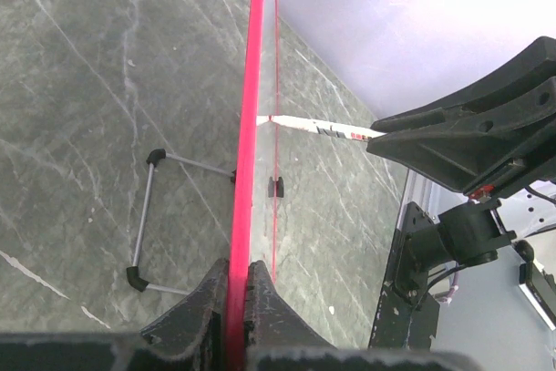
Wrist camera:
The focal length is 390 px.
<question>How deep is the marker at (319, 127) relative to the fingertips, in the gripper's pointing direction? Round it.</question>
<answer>Around 16 centimetres forward.</answer>
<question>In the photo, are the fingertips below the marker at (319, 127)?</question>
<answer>Yes.</answer>
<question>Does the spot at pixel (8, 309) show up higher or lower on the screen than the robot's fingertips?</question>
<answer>The spot at pixel (8, 309) is lower in the 2D image.</answer>
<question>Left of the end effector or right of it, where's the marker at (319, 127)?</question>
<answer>Confirmed: right.</answer>
